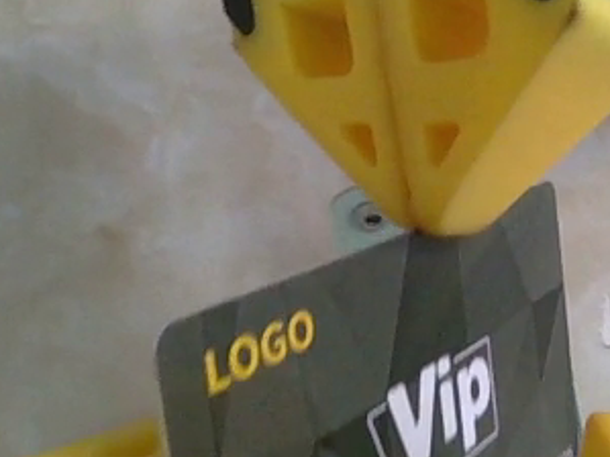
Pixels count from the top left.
Point column 578, row 276 is at a depth of 245 millimetres.
Measured point to point, the dark credit card seen at column 376, row 419 and point column 474, row 268 are 28 millimetres apart.
Point column 313, row 447 lies at roughly 86 millimetres from the camera.
Ranking point column 321, row 284 and point column 474, row 268 by depth, the farther comes out as point column 474, row 268.
